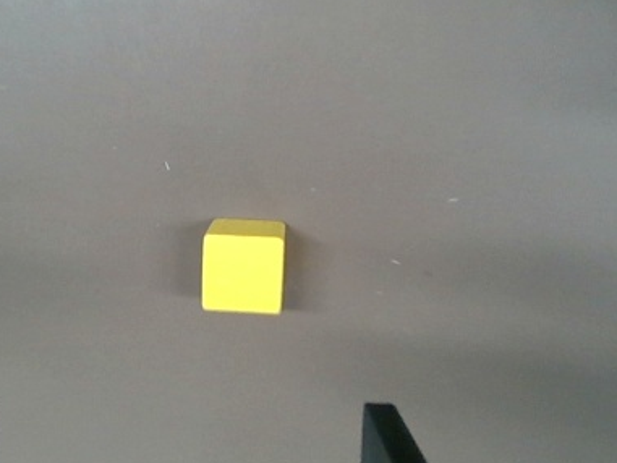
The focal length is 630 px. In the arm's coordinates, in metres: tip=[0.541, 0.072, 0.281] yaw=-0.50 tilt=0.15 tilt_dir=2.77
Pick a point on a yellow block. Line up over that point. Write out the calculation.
Yellow block: at (242, 248)
Where the gripper would land: (262, 233)
Offset right in the image ≈ -0.012 m
Offset up in the image ≈ -0.009 m
Image right, in the arm's axes = (cos(yaw), sin(yaw)) = (cos(-0.50), sin(-0.50)) = (0.878, -0.479)
Image up, in the arm's axes = (-sin(yaw), cos(yaw)) = (0.479, 0.878)
Move = offset right * image right + offset up * image up = -0.012 * (0.878, -0.479) + (-0.009) * (0.479, 0.878) = (-0.015, -0.002) m
Target = tip + move = (0.541, 0.072) + (-0.015, -0.002) = (0.526, 0.070) m
Length of the move = sqrt((-0.015)^2 + (-0.002)^2) = 0.015 m
Lined up before moving (within 0.02 m)? 0.015 < 0.02, so yes
